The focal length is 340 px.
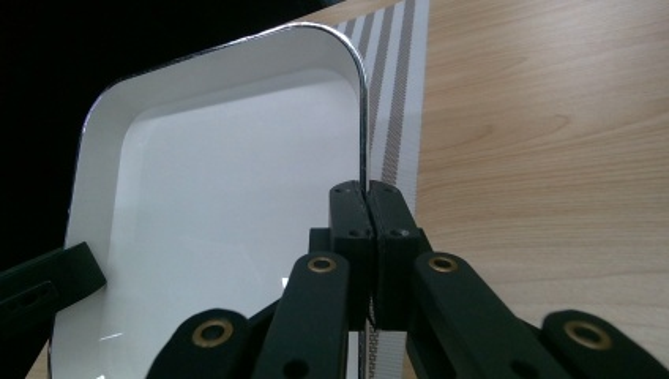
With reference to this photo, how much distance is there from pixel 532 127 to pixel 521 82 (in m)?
0.041

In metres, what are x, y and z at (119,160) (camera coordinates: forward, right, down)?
(0.180, -0.114, -0.015)

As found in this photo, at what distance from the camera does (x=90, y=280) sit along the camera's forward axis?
156 millimetres

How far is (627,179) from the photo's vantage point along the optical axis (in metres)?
0.172

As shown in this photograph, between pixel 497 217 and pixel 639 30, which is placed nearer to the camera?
pixel 497 217

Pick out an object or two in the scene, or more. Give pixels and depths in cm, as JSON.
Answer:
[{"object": "tray", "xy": [227, 206], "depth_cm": 16.2}]

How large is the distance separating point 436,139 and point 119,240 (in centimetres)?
20.2

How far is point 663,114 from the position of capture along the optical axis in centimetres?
18.2

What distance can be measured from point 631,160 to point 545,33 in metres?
0.123

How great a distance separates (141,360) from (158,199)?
74 millimetres

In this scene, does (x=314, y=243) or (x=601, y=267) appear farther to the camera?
(x=601, y=267)

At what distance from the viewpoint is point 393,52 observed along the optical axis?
0.318 m

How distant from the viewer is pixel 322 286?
6.3cm

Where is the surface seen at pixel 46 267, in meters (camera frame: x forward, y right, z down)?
(0.136, -0.115, 0.031)

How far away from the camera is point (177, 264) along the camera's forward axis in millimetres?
162

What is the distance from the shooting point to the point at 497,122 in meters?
0.225

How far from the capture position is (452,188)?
0.700 feet
